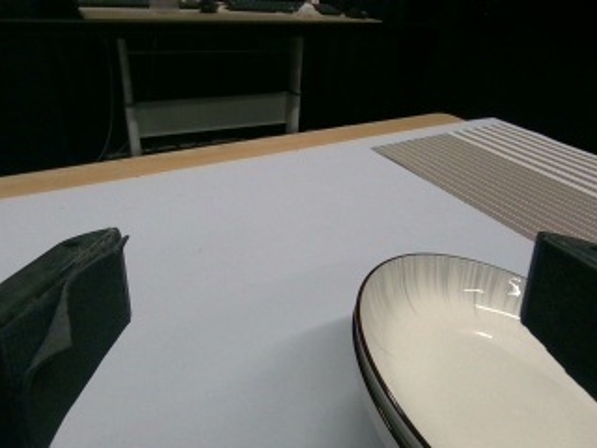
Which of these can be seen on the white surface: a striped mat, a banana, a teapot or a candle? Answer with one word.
Mat

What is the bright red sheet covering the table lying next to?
The sheet covering the table is not bright red but a pale white, and it lies next to a strip of light wood at the table's edge.

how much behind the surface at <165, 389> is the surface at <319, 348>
3.4 cm

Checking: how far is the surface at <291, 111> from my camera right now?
188.0 cm

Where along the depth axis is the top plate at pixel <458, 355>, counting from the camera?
24.4 cm

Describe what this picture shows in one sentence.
Two dark gripper fingers reach over a white-covered table holding stacked shallow dishes and a striped mat, with another desk in the dark background.

